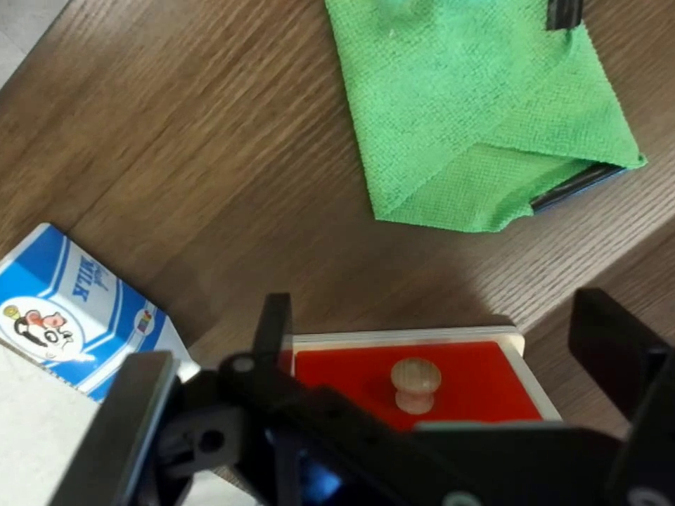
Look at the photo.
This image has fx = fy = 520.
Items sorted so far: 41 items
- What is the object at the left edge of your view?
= A blue and white milk carton
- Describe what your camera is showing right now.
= A black gripper is above a brown wood-grain surface with a red panel that has a round wooden knob, a blue and white milk carton, and a green cloth draped over something dark.
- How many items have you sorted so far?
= I have sorted 41 items so far.
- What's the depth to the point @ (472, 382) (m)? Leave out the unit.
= 0.259
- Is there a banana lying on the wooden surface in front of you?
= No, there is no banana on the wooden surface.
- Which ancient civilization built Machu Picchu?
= The Inca civilization built Machu Picchu.
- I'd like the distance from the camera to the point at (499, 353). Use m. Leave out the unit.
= 0.284
